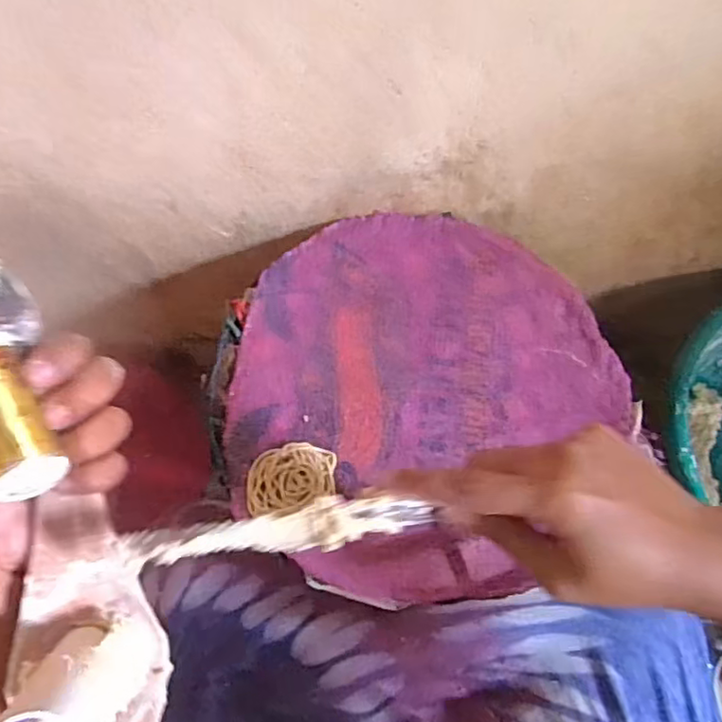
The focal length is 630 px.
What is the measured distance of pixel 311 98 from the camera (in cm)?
50.4

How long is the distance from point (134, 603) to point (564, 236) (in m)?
0.542

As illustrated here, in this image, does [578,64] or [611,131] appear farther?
[611,131]

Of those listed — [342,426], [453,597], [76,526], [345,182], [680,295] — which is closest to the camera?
[76,526]

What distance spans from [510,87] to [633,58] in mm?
98

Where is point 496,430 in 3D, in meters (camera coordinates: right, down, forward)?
(0.112, 0.058, 0.520)

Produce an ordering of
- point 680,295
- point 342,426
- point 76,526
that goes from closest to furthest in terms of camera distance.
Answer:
point 76,526, point 342,426, point 680,295

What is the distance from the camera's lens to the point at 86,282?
2.202ft

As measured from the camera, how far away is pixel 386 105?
1.691 feet

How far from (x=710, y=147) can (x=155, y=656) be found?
604 mm

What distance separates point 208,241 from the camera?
0.645 meters

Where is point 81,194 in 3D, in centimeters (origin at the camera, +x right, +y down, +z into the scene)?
(-25.5, -15.2, 57.3)

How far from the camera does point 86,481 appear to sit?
0.314 metres

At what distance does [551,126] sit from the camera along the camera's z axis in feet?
1.784

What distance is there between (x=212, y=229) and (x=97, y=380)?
0.336 metres

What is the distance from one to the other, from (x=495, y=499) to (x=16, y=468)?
21.6 cm

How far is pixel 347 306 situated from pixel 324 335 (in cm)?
3.7

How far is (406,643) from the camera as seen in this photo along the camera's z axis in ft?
1.766

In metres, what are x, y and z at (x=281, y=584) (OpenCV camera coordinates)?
(-0.072, 0.204, 0.573)

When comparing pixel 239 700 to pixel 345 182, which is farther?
pixel 345 182

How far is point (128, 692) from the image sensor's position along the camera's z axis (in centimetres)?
30.9

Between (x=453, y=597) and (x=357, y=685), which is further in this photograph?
(x=357, y=685)

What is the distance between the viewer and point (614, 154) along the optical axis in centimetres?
57.9
